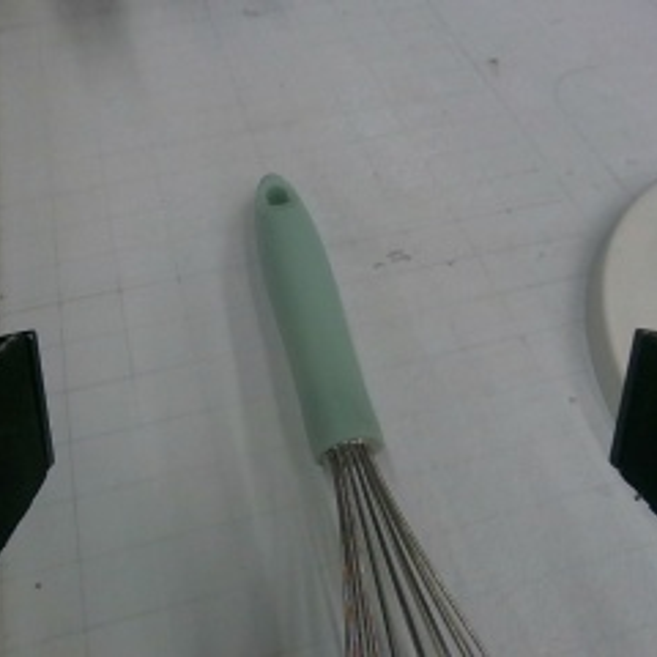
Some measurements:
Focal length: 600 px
- Does the pale green handle stretch wider than 0.36 in? Reply YES or NO.
= YES.
- Which one is closer to the lens, the whisk or the pale green handle, in this image?
= whisk
